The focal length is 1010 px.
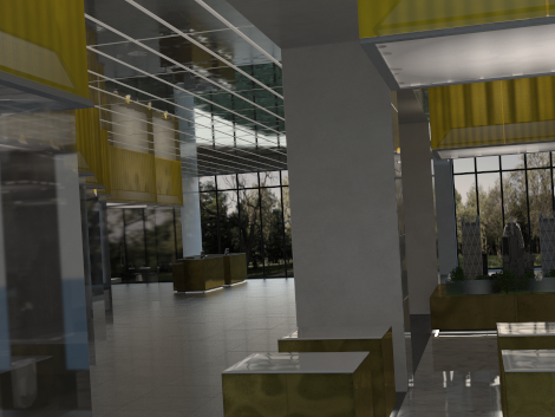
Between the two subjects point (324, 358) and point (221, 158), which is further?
point (221, 158)

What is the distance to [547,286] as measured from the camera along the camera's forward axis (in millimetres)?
23673

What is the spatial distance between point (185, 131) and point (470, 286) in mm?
11972

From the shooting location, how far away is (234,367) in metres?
10.3

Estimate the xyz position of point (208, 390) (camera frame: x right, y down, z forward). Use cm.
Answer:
(-114, 296, 1634)

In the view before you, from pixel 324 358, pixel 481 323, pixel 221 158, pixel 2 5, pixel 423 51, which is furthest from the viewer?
pixel 221 158

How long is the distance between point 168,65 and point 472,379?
8220mm

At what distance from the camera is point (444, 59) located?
34.8 feet

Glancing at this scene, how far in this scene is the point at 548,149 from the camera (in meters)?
25.8

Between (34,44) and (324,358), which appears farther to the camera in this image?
(324,358)

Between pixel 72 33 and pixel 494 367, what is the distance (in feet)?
35.9

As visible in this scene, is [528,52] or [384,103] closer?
[528,52]

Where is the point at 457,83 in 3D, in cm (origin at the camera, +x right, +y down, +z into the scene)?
(205, -145, 1232)

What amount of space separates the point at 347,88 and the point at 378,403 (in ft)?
17.5

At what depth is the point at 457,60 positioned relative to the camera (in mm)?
10750

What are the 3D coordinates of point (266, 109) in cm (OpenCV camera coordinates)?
(-35, -272, 2812)

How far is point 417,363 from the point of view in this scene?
18.9m

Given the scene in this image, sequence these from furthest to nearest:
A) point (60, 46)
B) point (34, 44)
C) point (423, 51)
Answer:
1. point (423, 51)
2. point (60, 46)
3. point (34, 44)

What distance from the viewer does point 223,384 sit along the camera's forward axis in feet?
32.8

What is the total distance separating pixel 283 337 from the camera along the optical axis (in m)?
13.1

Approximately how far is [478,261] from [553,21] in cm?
1727

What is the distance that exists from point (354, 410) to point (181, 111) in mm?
18363

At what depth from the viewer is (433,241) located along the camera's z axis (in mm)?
29286
